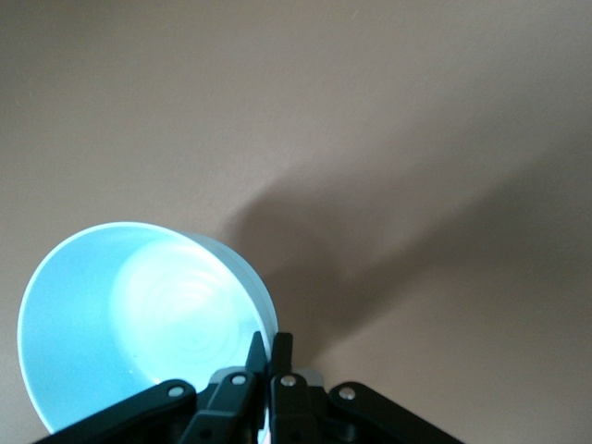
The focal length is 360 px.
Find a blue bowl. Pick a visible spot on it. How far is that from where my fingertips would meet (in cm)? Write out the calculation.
Where the fingertips would meet: pixel (274, 353), depth ~ 16.4 cm
Blue bowl: pixel (134, 305), depth ~ 19.4 cm
Ahead = object depth - fingertip depth = 19.4 - 16.4 = 3.0 cm
Right of the fingertips ~ -7.8 cm
Down from the fingertips ~ -1.5 cm
Distance = sqrt(ahead**2 + right**2 + down**2) = sqrt(3.0**2 + (-7.8)**2 + (-1.5)**2) = 8.5 cm
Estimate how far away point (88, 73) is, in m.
0.27
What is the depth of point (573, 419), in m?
0.24
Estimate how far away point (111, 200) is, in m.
0.28
